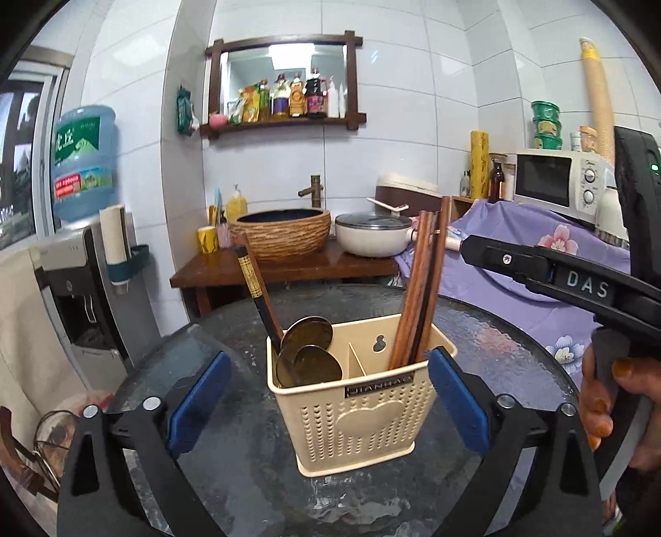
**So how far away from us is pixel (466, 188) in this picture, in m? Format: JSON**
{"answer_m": 1.152}

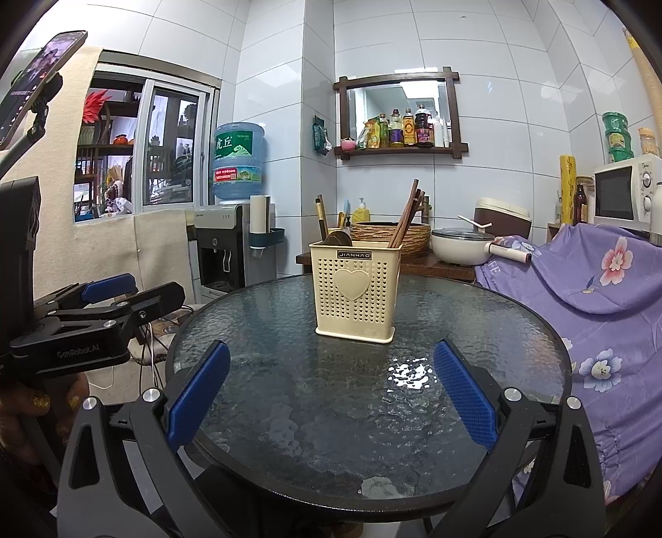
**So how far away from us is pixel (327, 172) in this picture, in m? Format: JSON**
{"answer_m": 1.422}

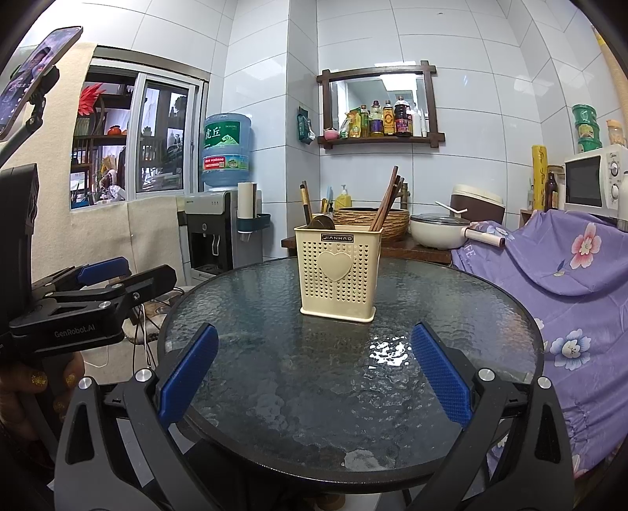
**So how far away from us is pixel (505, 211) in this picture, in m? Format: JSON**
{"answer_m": 1.063}

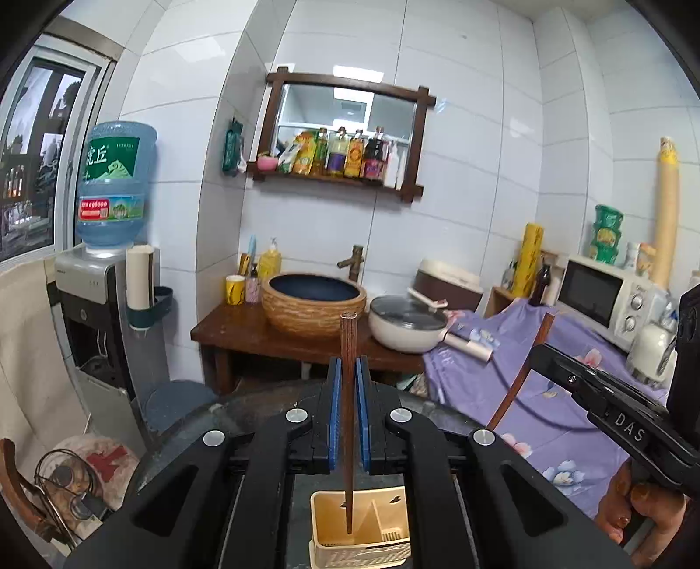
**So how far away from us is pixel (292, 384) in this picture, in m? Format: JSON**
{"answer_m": 0.640}

